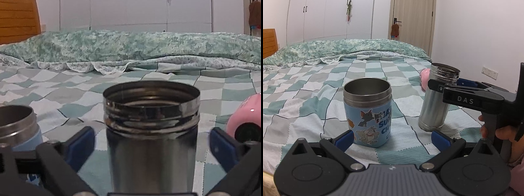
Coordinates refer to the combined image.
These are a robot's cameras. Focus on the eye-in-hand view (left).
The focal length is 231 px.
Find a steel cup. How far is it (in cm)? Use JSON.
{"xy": [151, 136], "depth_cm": 12.5}
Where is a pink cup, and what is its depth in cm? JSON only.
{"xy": [255, 121], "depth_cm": 30.0}
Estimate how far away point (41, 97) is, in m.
0.623
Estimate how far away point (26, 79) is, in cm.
89.2
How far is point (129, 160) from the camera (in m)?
0.130
